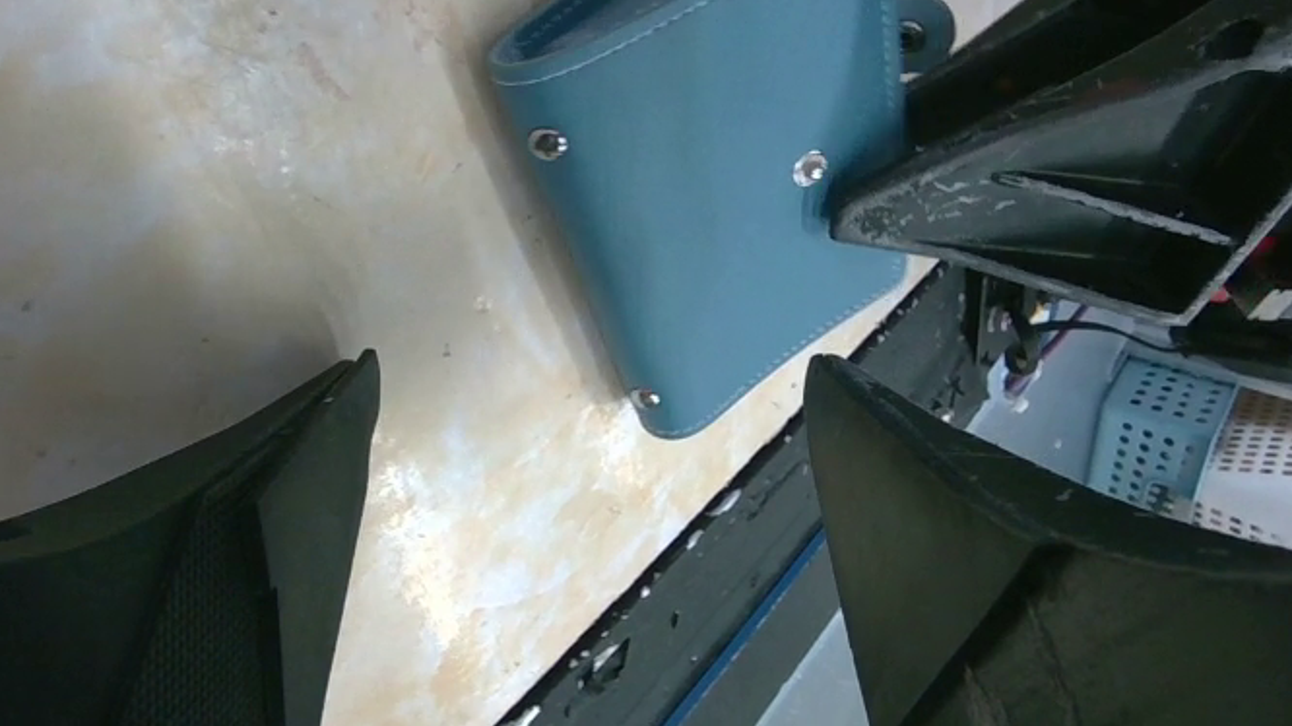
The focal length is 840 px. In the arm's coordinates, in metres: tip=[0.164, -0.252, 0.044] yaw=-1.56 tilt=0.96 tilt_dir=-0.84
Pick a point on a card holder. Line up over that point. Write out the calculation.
Card holder: pixel (697, 78)
Where the gripper would land: (468, 329)
Offset right in the picture ≈ 0.033 m
Offset up in the picture ≈ 0.051 m
Picture right, in the arm's axes = (cos(yaw), sin(yaw)) = (cos(-1.56), sin(-1.56)) = (0.011, -1.000)
Picture up, in the arm's axes = (-sin(yaw), cos(yaw)) = (1.000, 0.011)
Move = offset right × picture right + offset up × picture up = 0.033 × (0.011, -1.000) + 0.051 × (1.000, 0.011) = (0.051, -0.032) m
Target = tip + move = (0.164, -0.252) + (0.051, -0.032) = (0.215, -0.284) m
Length of the move = √(0.051² + (-0.032)²) = 0.060 m
Lined up to begin with (within 0.02 m)? 0.060 ≥ 0.02, so no
